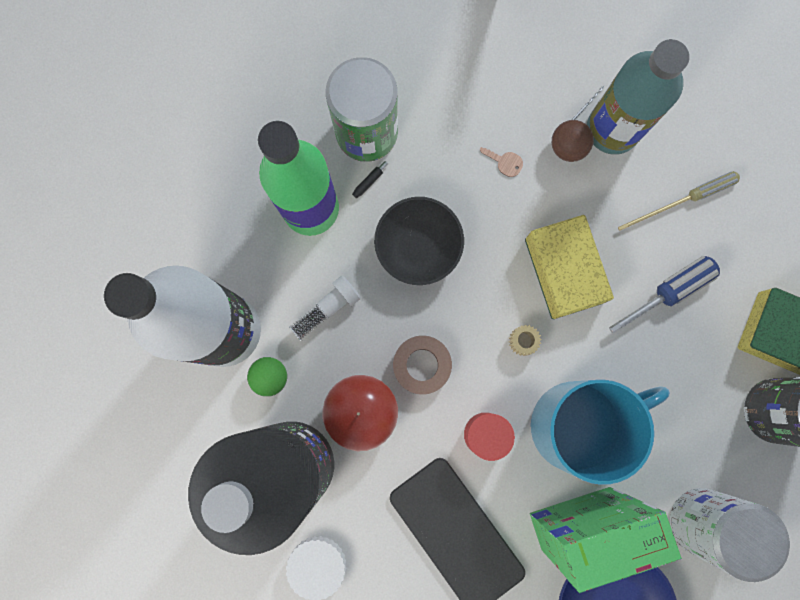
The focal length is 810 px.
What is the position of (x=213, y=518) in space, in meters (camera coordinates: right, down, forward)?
(-0.118, 0.138, 0.513)

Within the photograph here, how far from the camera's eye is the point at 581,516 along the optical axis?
72.6cm

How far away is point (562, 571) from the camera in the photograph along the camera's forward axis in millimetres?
702

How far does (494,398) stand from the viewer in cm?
83.1

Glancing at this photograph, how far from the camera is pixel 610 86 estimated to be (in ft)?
2.523

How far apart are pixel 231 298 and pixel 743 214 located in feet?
1.750

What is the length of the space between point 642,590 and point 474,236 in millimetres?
391

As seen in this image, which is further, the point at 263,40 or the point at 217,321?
the point at 263,40

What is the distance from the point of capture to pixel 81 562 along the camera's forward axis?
81.2cm

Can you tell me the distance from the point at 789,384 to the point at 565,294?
0.722 ft

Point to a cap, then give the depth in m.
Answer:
[316, 568], 0.790 m

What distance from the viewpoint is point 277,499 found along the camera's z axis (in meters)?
0.559

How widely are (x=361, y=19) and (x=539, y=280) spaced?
340 mm

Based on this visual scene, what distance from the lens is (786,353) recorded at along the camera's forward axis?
0.798 m

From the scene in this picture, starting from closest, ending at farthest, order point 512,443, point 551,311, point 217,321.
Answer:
1. point 217,321
2. point 512,443
3. point 551,311

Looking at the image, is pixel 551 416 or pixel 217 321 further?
pixel 551 416

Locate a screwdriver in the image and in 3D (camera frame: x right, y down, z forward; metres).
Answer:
(677, 288), at (0.279, -0.012, 0.817)

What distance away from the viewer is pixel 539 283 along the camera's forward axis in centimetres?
84.2

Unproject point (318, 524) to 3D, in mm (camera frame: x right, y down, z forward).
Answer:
(-82, 225, 816)
